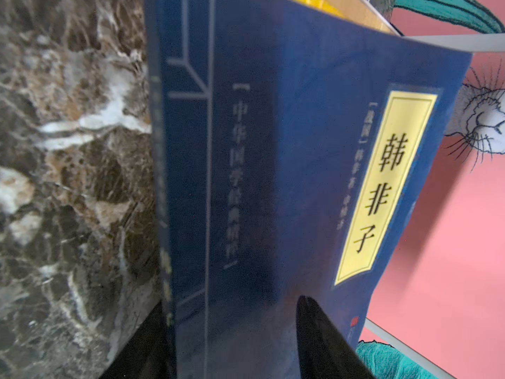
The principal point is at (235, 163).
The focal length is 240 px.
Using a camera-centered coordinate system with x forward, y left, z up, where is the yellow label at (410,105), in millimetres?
103, -77, 29
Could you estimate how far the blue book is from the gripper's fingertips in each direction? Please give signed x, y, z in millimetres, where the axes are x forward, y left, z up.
-24, -20, 70
